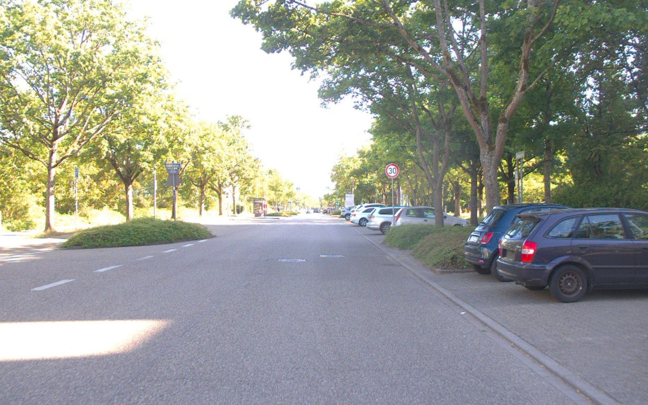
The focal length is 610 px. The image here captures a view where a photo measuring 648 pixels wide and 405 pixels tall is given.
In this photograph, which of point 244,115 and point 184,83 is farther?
point 244,115

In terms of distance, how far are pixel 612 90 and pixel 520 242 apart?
20.9 metres

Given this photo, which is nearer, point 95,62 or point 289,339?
point 289,339

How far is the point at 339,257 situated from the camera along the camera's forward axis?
18536 millimetres

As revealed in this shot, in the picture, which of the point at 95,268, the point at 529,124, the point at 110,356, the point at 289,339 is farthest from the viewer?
the point at 529,124

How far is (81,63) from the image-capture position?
25.2 m

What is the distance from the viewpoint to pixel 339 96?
23.2 m

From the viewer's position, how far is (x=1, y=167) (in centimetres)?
2850

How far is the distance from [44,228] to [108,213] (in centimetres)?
1554

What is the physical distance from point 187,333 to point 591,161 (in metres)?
27.8

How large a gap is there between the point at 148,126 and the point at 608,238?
1009 inches

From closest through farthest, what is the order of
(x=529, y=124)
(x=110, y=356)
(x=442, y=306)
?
(x=110, y=356), (x=442, y=306), (x=529, y=124)

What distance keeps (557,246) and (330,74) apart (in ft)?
58.9

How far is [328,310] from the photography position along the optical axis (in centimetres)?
902

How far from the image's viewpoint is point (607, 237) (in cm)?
1025

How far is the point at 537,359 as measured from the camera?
20.5 feet

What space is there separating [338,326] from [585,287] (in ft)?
13.8

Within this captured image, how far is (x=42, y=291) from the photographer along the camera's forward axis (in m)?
11.2

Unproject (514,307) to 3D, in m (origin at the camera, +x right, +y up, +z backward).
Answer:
(2.89, -1.52, -9.11)

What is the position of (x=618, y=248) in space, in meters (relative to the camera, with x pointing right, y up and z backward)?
(4.59, -0.68, -9.32)

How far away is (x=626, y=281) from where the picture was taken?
9395 millimetres

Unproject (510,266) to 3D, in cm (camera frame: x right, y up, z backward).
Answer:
(305, -100, -983)
